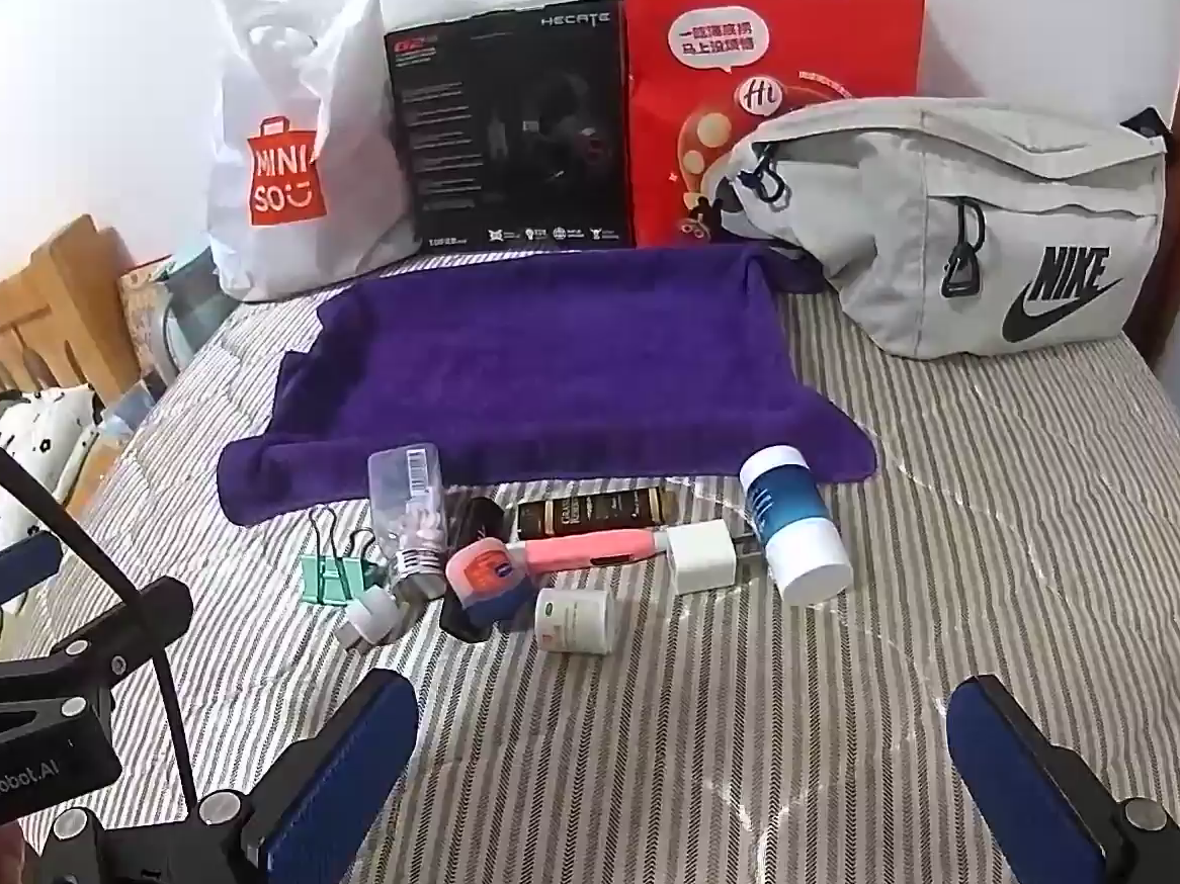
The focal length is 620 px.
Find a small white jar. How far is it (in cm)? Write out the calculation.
Location: (576, 621)
Opposite edges: (534, 619), (613, 622)
Apparent size = √((613 - 534)² + (622 - 619)²) = 79 px
Physical size ≈ 3.4 cm
Depth = focal length × physical size / apparent size = 620 × 3.4 / 79 = 26.7 cm
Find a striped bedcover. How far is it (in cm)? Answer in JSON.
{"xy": [1025, 515], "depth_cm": 32.2}
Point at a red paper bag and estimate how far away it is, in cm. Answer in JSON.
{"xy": [773, 82], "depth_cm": 38.7}
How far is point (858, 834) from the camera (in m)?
0.215
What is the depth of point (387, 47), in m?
0.383
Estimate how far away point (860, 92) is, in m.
0.392
